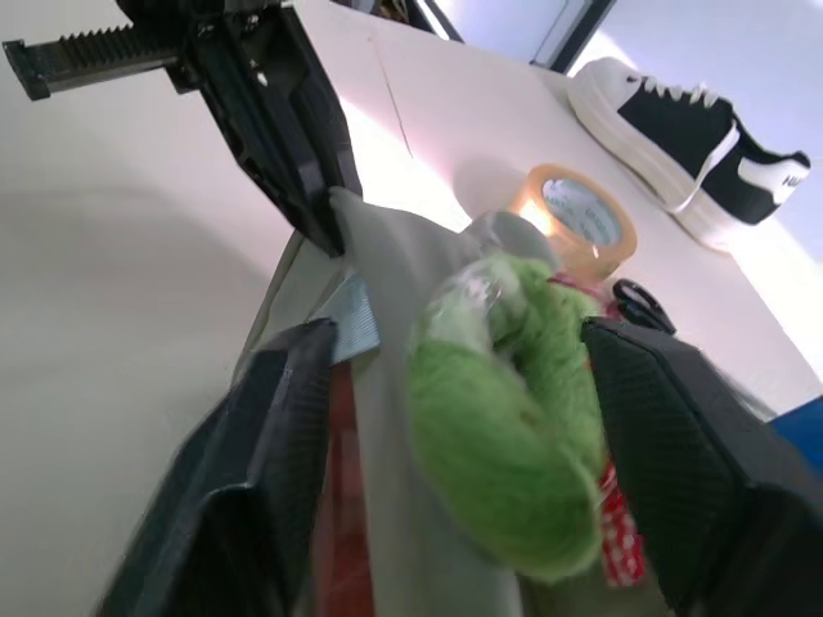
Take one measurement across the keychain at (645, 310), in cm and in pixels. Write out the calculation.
True span: about 6.3 cm
Edge pixels: (612, 288), (675, 331)
Span in the image = sqrt((675 - 612)^2 + (331 - 288)^2) = 76 px
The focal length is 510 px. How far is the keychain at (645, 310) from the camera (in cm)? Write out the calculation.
Distance from the camera = focal length * true span / span in the image = 510 * 6.3 / 76 = 42.3 cm
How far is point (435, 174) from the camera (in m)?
0.419
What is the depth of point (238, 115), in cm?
14.5
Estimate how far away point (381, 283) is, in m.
0.126
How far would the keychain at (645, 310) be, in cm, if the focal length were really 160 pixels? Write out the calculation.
Distance from the camera = focal length * true span / span in the image = 160 * 6.3 / 76 = 13.3 cm
